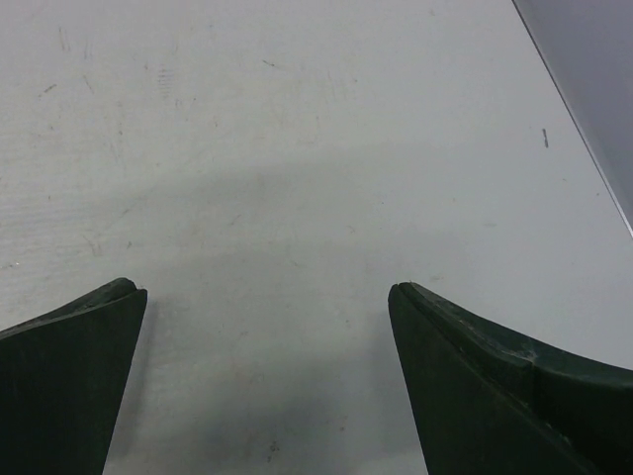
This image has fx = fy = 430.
Q1. Guess how far pixel column 274, row 275 is from the lens. Report lengths in cm. Round it.
A1. 19 cm

Q2. Guess how far pixel column 378, row 264 is from the lens. Report lengths in cm. Round it.
A2. 20 cm

Q3. Guess how far pixel column 491, row 411 is from the lens. Report lengths in cm. Round it.
A3. 9 cm

Q4. Guess how far pixel column 248, row 403 is from the lens. Report lengths in cm. Round it.
A4. 16 cm

Q5. Guess how far pixel column 212, row 106 is from the lens. Report lengths in cm. Round it.
A5. 21 cm

Q6. Guess how far pixel column 552, row 134 is from the lens. Report lengths in cm. Round it.
A6. 27 cm

Q7. depth of pixel column 501, row 281
Report lengths in cm. Round it.
A7. 22 cm

Q8. How far is pixel column 248, row 403 located from pixel column 552, row 134 in cm? Round it.
A8. 23 cm

